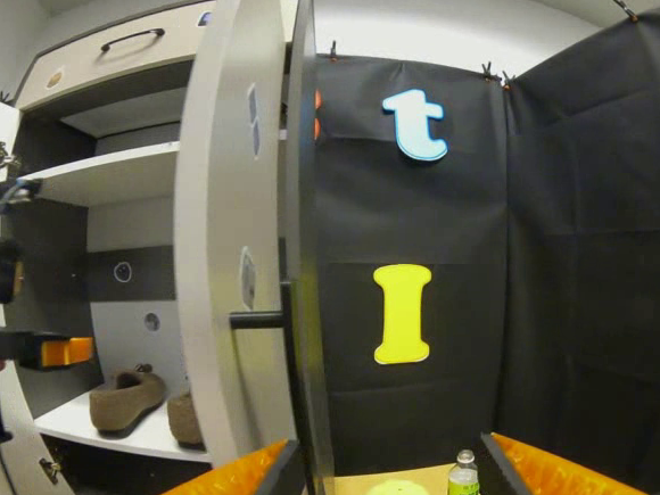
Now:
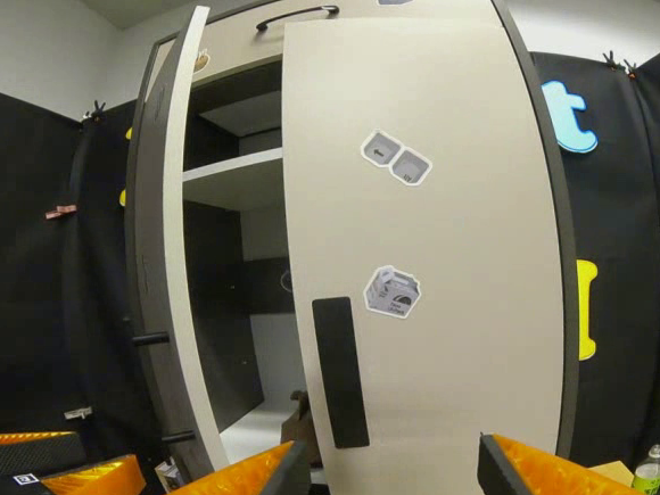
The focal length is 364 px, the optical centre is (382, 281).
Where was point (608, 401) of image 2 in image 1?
[441, 404]
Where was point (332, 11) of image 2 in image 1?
[159, 34]
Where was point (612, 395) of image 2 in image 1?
[446, 399]
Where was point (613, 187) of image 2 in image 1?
[459, 195]
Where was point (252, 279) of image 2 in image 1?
[89, 269]
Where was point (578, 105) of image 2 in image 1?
[435, 114]
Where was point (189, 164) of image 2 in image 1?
[43, 166]
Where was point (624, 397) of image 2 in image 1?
[465, 400]
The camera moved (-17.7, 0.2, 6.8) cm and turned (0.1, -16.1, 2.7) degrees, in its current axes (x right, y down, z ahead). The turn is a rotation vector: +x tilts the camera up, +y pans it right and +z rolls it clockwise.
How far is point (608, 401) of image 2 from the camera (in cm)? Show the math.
In image 1: (441, 404)
Lens distortion: too large to triangulate
Estimated depth ~ 90.8 cm
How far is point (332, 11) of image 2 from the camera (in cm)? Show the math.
In image 1: (159, 34)
Lens distortion: too large to triangulate
Estimated depth ~ 34.4 cm
